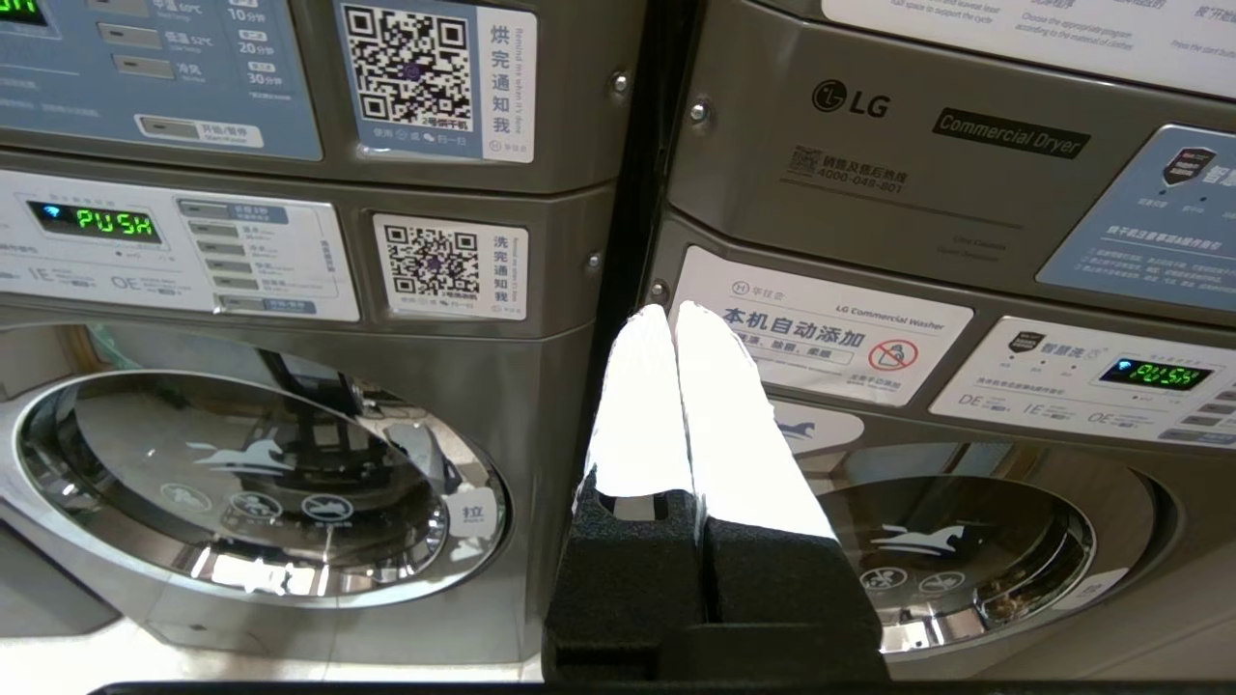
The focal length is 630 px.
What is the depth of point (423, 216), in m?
0.41
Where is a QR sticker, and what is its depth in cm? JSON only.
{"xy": [452, 265], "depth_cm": 44.0}
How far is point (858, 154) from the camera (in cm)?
34.1
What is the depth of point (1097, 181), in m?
0.34
